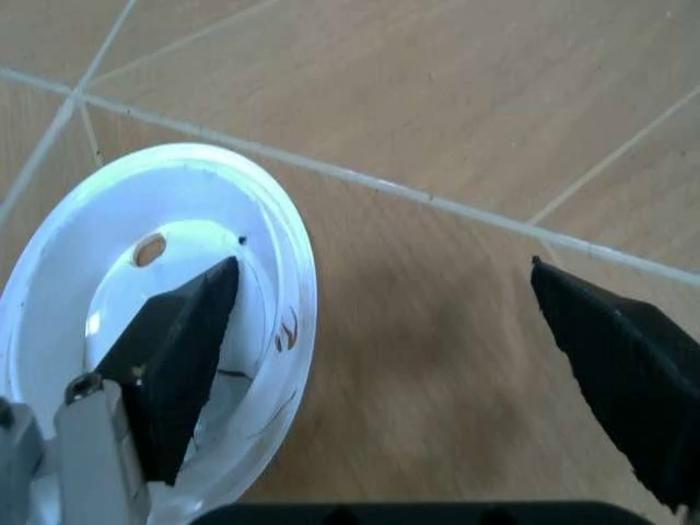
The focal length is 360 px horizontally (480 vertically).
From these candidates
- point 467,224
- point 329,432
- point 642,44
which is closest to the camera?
point 329,432

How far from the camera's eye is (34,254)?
0.125 metres

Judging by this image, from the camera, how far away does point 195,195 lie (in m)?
0.152

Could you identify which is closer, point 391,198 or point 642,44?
point 391,198

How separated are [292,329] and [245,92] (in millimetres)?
112

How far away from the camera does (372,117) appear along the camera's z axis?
0.188 m

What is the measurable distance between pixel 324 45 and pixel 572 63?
0.488ft

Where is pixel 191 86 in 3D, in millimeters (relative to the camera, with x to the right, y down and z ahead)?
(-84, -73, 189)

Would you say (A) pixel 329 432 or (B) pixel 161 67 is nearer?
(A) pixel 329 432

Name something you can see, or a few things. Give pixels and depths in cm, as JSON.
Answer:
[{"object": "small white disc", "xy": [282, 263], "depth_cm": 13.7}]

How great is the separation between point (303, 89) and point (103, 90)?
0.106 metres

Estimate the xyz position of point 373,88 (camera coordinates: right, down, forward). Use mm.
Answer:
(14, -74, 195)

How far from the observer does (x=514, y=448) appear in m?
0.138

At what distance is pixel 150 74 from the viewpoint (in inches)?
7.47

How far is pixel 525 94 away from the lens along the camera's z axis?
0.199 m

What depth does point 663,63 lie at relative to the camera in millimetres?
214

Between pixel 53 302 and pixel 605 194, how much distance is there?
0.249 meters

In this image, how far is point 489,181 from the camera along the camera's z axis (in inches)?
7.04
